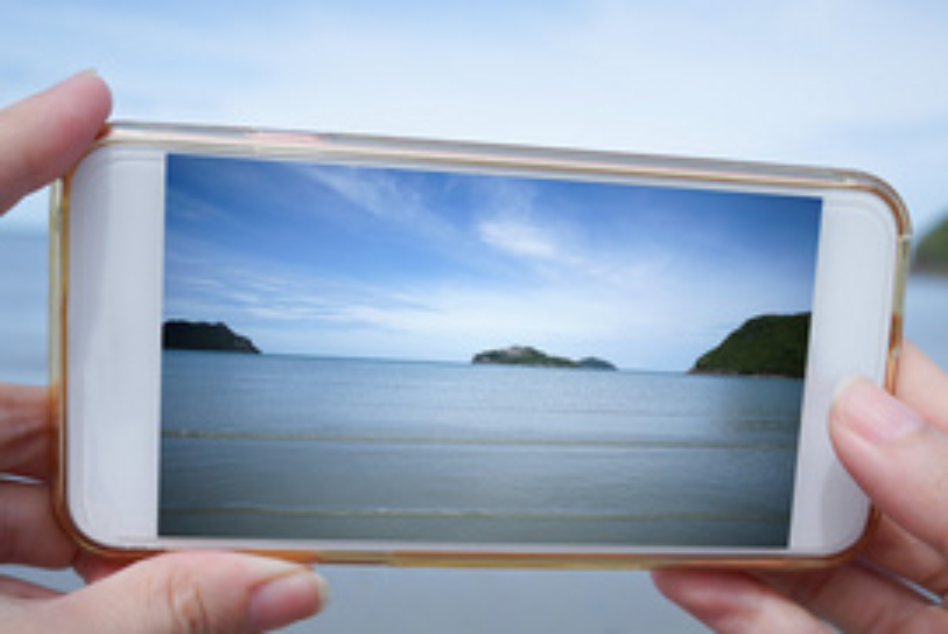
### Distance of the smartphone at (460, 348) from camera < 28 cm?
yes

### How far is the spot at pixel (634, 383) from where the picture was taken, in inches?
7 in or so.

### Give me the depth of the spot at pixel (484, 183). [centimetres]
Its depth is about 17 cm.

